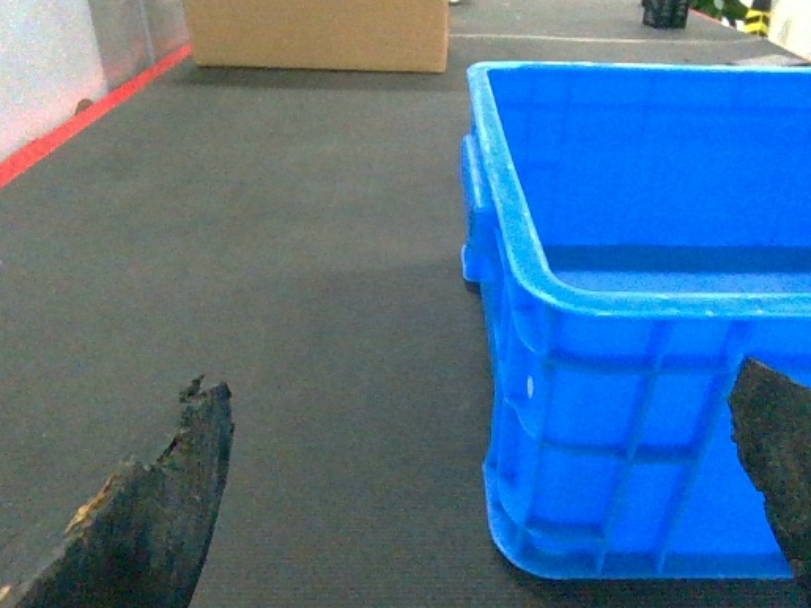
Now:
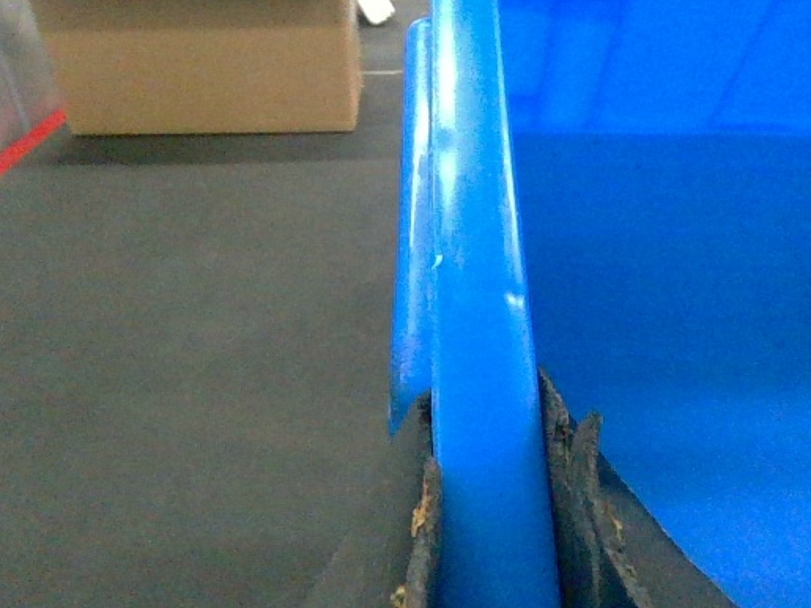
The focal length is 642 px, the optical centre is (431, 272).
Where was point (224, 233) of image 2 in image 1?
[339, 132]
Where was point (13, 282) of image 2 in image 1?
[167, 154]
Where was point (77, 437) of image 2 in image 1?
[244, 242]
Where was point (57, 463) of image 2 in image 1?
[232, 255]
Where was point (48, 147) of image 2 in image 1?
[175, 72]
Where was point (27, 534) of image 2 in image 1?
[218, 291]
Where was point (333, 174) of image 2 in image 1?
[428, 99]
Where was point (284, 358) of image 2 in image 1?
[405, 207]
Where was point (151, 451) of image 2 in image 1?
[306, 252]
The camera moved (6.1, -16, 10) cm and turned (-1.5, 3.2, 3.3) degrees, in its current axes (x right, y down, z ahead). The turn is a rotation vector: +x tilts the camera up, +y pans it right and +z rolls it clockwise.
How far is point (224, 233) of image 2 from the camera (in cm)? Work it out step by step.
In image 1: (339, 132)
Lens distortion: small
Corrected for the turn = (339, 132) rotated by (1.5, -3.2, -3.3) degrees = (293, 119)
Parallax in y = 119 − 233 = -114 px
Pixels from centre = 119 − 272 = -153 px
Depth = (focal length × move down − pixels from centre × move ahead) / parallax = (642 × (-16) − (-153) × 10) / (-114) = (-10272 − (-1530)) / (-114) = -8742 / (-114) = 76.7 cm
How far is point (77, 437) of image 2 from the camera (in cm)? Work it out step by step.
In image 1: (244, 242)
Lens distortion: small
Corrected for the turn = (244, 242) rotated by (1.5, -3.2, -3.3) degrees = (202, 237)
Parallax in y = 237 − 437 = -200 px
Pixels from centre = 237 − 272 = -35 px
Depth = (focal length × move down − pixels from centre × move ahead) / parallax = (642 × (-16) − (-35) × 10) / (-200) = (-10272 − (-350)) / (-200) = -9922 / (-200) = 49.6 cm
